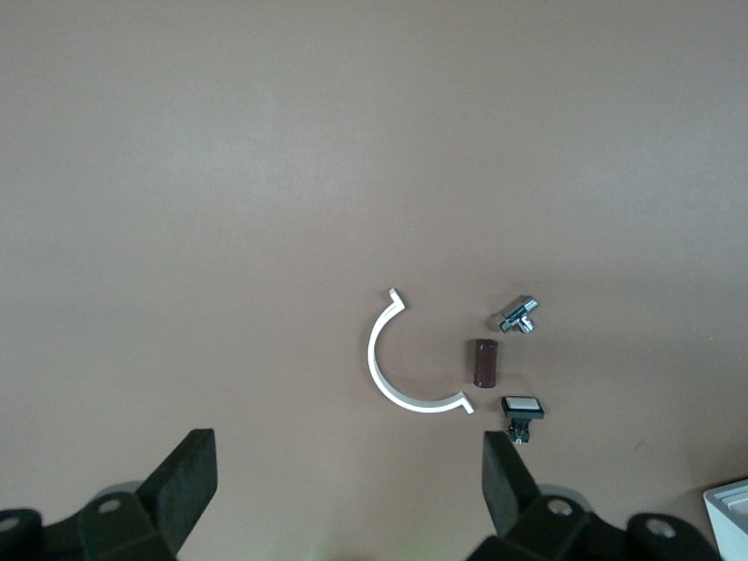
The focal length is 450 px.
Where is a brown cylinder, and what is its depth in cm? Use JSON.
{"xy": [486, 347], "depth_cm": 59.7}
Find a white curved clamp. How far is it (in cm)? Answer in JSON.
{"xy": [458, 400], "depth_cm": 61.3}
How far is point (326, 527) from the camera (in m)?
0.680
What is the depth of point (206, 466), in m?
0.148
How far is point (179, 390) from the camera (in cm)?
65.6
